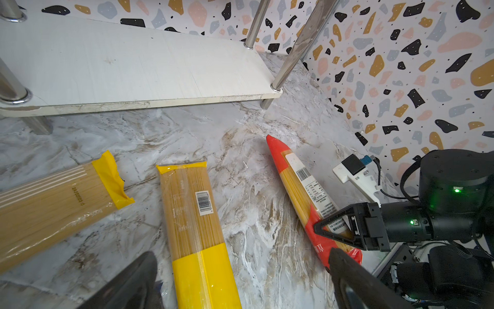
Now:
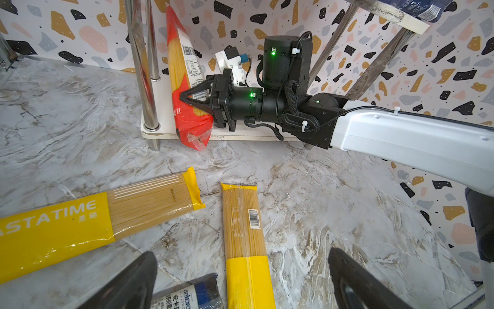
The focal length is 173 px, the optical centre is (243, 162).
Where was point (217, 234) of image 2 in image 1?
[158, 231]
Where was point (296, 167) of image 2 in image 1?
[252, 131]
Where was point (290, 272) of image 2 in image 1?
[253, 251]
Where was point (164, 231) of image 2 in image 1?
[75, 247]
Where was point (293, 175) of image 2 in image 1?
[250, 141]
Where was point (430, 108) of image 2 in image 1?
[381, 51]
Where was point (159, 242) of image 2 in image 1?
[68, 265]
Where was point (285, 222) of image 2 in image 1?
[244, 196]
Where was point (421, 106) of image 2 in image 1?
[373, 49]
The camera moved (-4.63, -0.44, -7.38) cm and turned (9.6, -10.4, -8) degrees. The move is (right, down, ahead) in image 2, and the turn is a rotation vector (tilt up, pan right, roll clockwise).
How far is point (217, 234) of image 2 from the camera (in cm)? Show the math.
In image 1: (158, 231)
Lens distortion: small, but non-square pixels can throw off triangulation
Depth ~ 34.4 cm
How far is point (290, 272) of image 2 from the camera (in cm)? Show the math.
In image 1: (253, 251)
Lens distortion: small, but non-square pixels can throw off triangulation
Depth ~ 34.5 cm
